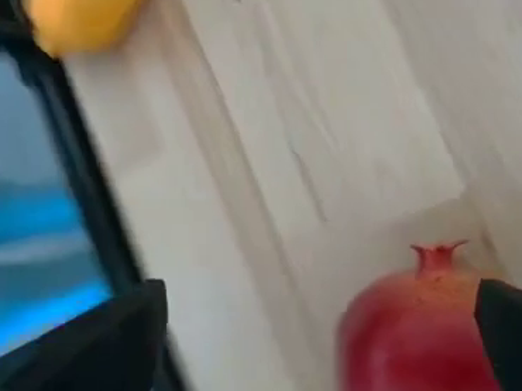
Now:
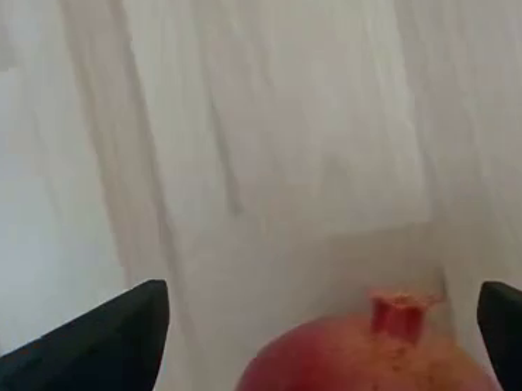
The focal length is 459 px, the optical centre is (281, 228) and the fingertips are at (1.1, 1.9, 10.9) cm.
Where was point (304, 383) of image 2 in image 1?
[375, 312]
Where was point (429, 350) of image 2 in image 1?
[462, 276]
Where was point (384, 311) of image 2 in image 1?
[424, 254]
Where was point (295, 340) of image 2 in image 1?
[371, 287]
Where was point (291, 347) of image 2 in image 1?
[368, 294]
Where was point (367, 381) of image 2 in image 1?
[416, 301]
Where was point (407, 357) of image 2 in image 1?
[441, 280]
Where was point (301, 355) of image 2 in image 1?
[374, 296]
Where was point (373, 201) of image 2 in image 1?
[420, 191]
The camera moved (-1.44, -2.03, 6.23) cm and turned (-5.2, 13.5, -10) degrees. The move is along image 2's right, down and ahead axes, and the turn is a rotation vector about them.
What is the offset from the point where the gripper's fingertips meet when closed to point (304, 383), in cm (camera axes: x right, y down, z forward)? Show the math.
Match in image 1: (375, 312)
Lens distortion: small
With the camera's turn undone = (375, 312) rotated by (5.2, -13.5, 10) degrees = (254, 274)
Disparity in y = 274 - 383 = -109 px
Pixels from centre = 274 - 228 = 46 px
Depth = (focal length × move down - pixels from centre × move ahead) / disparity = (459 × (-2.03) - 46 × 6.23) / (-109) = (-931.77 - 286.58) / (-109) = -1218.35 / (-109) = 11.2 cm
Right of the camera = (x - centre x) × depth / focal length = (304 - 281) × 11.2 / 459 = 0.6 cm
Down from the camera = (y - centre y) × depth / focal length = (383 - 228) × 11.2 / 459 = 3.8 cm
From the fingertips = (right, down, depth) - fingertips = (0.6, 3.8, 11.2) - (1.1, 1.9, 10.9) = (-0.5, 1.9, 0.3) cm
Between the fingers? no
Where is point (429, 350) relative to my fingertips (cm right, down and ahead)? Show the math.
Match in image 1: (462, 276)
Lens distortion: small
With the camera's turn undone = (462, 276) rotated by (5.2, -13.5, 10) degrees = (339, 252)
Disparity in y = 252 - 350 = -98 px
Pixels from centre = 252 - 228 = 24 px
Depth = (focal length × move down - pixels from centre × move ahead) / disparity = (459 × (-2.03) - 24 × 6.23) / (-98) = (-931.77 - 149.52) / (-98) = -1081.29 / (-98) = 11.0 cm
Right of the camera = (x - centre x) × depth / focal length = (429 - 281) × 11.0 / 459 = 3.5 cm
Down from the camera = (y - centre y) × depth / focal length = (350 - 228) × 11.0 / 459 = 2.9 cm
From the fingertips = (right, down, depth) - fingertips = (3.5, 2.9, 11.0) - (1.1, 1.9, 10.9) = (2.4, 1.0, 0.1) cm
Between the fingers? maybe
